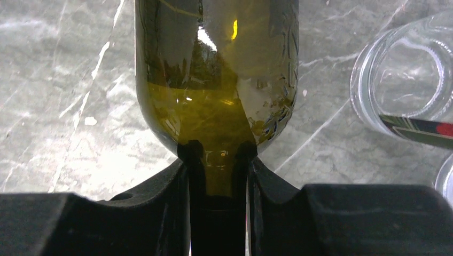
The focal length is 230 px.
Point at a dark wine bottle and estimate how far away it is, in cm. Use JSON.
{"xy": [216, 45], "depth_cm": 8.1}
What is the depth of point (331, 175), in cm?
21.3
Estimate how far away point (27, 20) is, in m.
0.169
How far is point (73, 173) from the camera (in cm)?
18.9
